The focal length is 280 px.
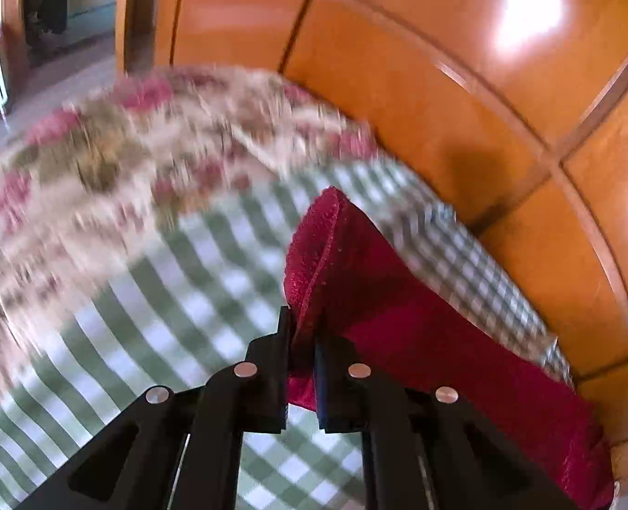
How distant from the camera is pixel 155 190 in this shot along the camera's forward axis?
0.170 meters

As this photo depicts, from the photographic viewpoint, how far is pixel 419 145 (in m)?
0.381

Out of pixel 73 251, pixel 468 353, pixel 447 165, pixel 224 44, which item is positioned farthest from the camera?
pixel 224 44

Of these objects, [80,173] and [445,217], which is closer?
[80,173]

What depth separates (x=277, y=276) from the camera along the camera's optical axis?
0.180 metres

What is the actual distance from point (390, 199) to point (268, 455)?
0.240 m

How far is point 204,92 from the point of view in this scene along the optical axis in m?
0.241

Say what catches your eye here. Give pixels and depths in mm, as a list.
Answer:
- checked sheet (160, 307): 139 mm
- floral blanket (90, 160): 154 mm

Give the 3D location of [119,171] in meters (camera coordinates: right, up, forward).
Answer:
(-0.138, 0.060, 0.163)

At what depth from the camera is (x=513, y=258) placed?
36.5 centimetres

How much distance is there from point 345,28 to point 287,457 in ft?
1.642

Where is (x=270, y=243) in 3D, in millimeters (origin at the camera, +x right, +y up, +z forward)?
(-29, 8, 189)

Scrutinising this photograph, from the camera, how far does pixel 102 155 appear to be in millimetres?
160

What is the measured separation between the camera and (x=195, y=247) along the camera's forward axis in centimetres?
16.4

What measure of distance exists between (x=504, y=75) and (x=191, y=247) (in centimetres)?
39.0

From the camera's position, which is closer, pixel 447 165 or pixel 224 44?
pixel 447 165

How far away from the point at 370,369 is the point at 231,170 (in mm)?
179

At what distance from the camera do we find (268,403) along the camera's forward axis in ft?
0.226
